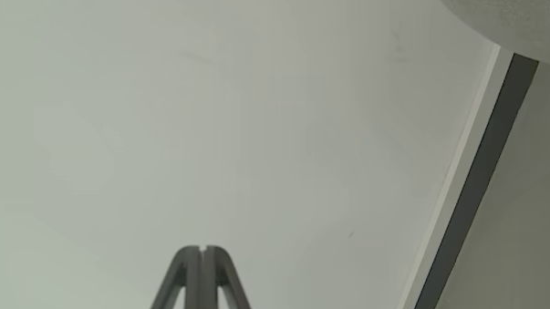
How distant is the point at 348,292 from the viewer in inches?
31.01

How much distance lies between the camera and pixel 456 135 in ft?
2.36

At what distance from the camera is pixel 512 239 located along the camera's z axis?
2.283ft

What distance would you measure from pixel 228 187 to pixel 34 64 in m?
0.31

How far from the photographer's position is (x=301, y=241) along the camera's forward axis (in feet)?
2.40

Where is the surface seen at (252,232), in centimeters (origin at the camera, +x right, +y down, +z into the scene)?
(-3.7, 12.4, 70.9)

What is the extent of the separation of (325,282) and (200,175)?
0.30 metres

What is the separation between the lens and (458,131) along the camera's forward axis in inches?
28.30

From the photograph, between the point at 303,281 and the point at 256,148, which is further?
the point at 303,281

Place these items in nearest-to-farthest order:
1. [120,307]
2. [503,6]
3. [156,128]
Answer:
[503,6]
[156,128]
[120,307]

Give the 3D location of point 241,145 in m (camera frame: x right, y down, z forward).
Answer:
(-0.050, -0.013, 0.656)

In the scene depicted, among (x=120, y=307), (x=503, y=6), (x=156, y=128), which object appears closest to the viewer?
(x=503, y=6)

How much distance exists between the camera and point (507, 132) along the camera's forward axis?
729mm

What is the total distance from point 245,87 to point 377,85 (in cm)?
18.3

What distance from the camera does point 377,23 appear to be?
63.8 centimetres

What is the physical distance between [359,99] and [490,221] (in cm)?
29.3

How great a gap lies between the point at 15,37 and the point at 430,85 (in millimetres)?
556

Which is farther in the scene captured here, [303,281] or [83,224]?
[303,281]

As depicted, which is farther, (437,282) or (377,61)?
(437,282)

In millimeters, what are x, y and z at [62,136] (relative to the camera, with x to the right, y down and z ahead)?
(-295, -28, 600)

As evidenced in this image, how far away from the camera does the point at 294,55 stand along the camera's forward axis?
630 millimetres

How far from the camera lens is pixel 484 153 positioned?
728 mm

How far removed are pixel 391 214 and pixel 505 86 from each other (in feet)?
0.78
